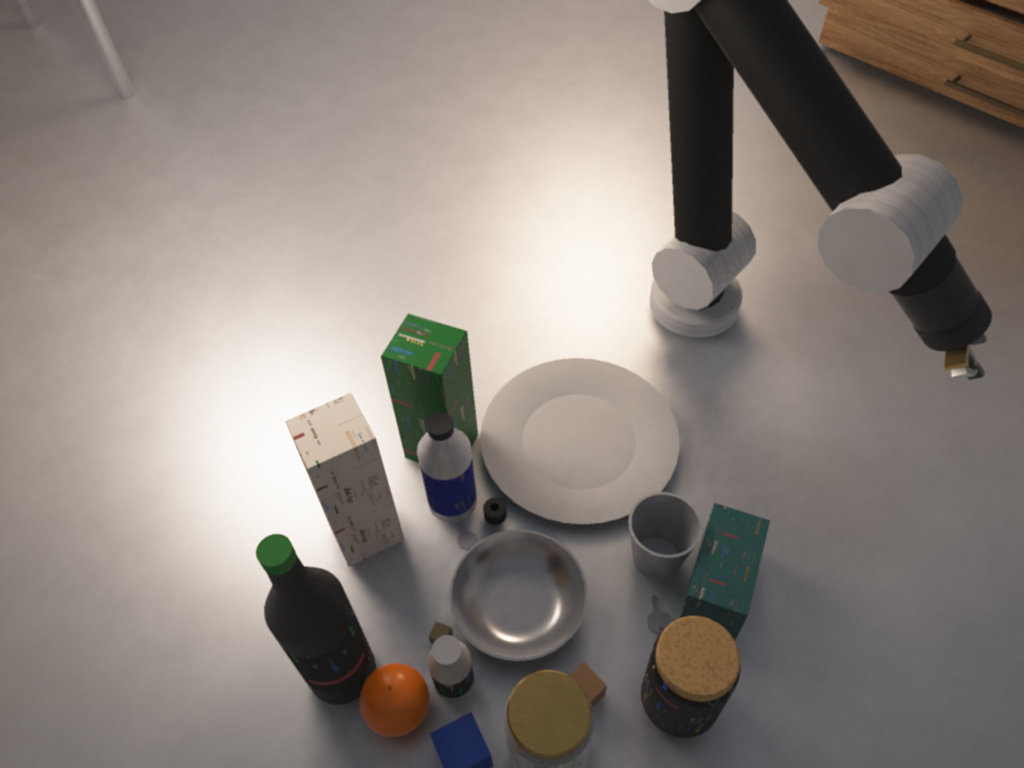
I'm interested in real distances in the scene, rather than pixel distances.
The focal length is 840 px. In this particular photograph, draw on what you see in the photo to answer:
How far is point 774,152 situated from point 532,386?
26.23 inches

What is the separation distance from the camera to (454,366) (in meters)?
0.946

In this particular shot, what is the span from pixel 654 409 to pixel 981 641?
0.458m

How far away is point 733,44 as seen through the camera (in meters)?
0.864

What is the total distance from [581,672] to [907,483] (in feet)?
1.614

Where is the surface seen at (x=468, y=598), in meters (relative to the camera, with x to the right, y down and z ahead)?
(-0.050, 0.248, 0.969)

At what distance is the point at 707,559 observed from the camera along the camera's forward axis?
0.922 m

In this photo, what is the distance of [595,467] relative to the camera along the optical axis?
1.082 meters

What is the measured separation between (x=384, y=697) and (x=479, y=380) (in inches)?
18.33

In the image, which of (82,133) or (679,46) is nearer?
(679,46)

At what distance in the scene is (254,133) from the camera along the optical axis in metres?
1.533

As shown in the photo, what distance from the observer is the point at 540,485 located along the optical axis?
41.87 inches

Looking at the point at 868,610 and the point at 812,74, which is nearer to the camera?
the point at 812,74

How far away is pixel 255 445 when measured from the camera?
1.121 meters

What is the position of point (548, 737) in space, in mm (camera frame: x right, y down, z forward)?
(33, 317, 752)

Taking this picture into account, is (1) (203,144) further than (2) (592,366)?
Yes

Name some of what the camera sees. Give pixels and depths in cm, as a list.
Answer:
- bottle (447,469): 94.7 cm
- jar (548,722): 76.0 cm

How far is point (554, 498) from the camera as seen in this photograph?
3.441 feet
